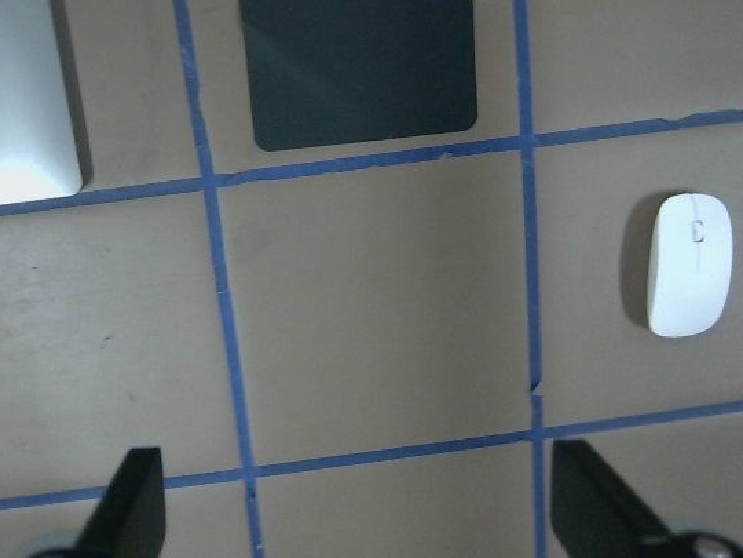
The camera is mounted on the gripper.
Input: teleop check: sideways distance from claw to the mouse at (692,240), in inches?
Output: 10.9 inches to the right
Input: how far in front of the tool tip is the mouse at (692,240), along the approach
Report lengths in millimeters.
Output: About 321 millimeters
